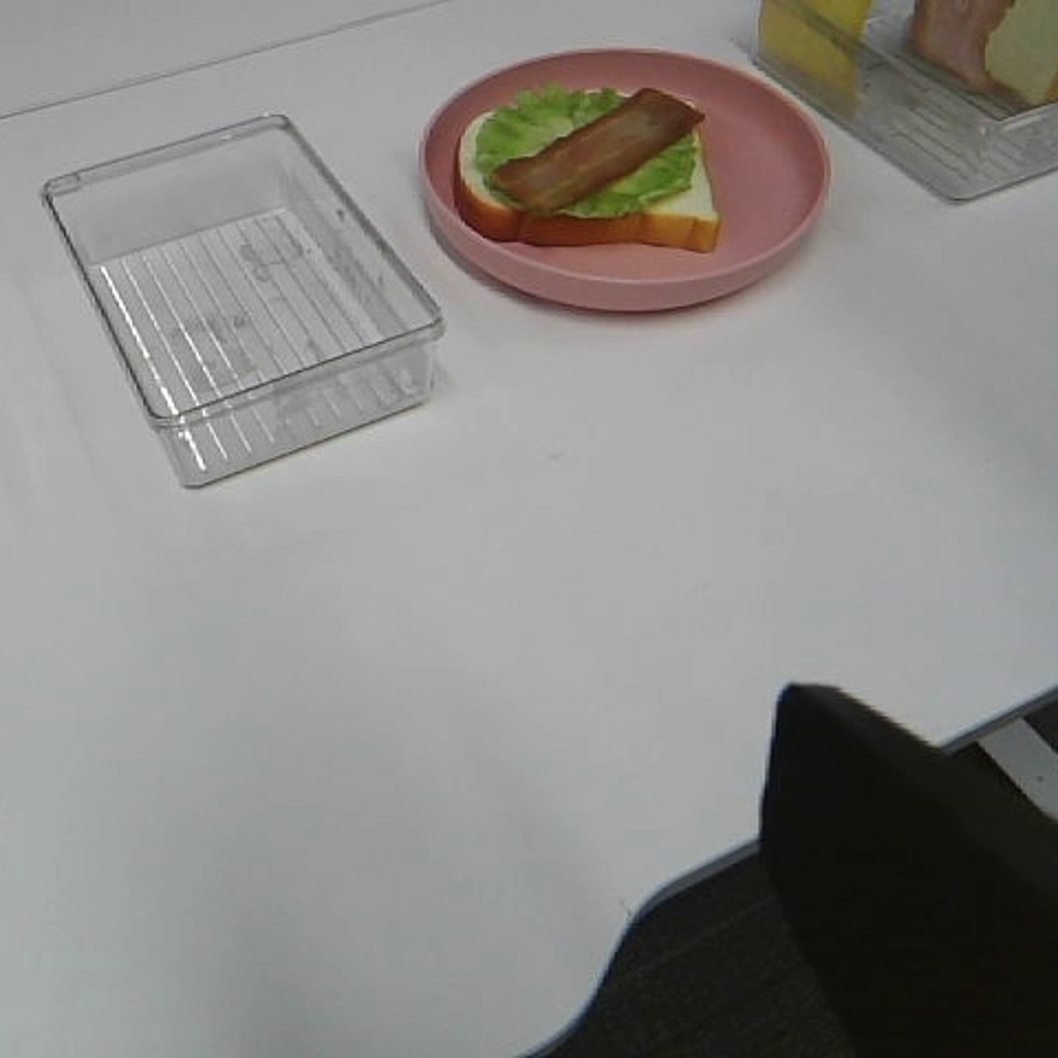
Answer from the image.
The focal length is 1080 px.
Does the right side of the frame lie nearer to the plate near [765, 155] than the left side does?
yes
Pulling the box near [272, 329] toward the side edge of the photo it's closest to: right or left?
left
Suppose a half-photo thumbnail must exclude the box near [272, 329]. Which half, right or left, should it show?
right
